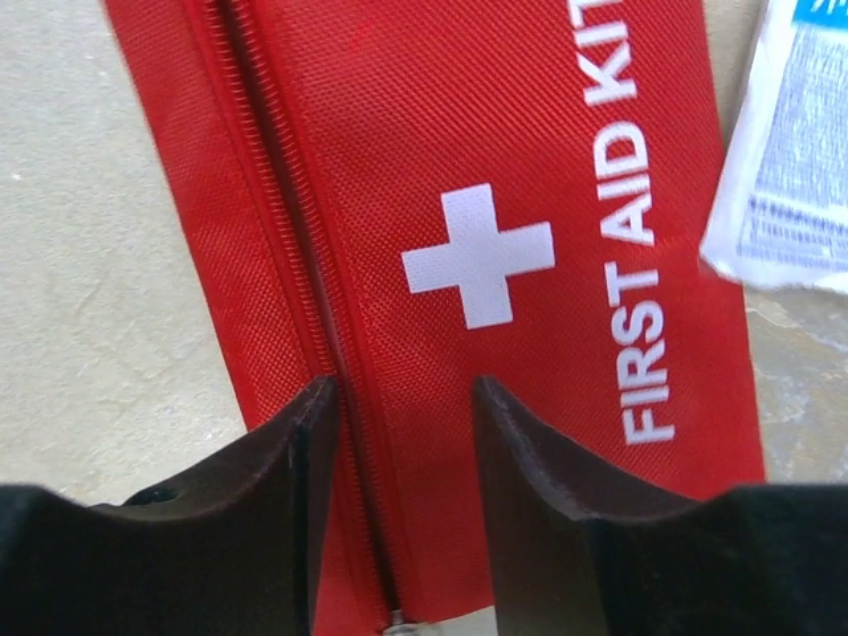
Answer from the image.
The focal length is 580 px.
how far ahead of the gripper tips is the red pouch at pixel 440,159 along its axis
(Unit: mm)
34
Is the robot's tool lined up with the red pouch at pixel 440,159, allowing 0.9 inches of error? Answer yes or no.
No
